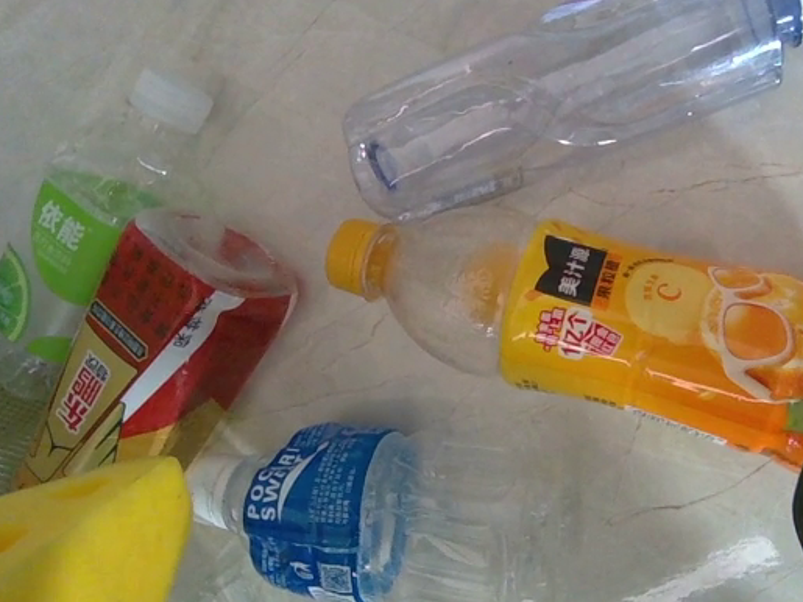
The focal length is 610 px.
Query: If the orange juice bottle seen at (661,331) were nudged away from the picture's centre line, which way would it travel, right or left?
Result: right
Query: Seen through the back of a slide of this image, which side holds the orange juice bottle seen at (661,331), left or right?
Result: left
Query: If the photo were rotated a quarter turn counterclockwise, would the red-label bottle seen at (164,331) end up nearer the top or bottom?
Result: bottom
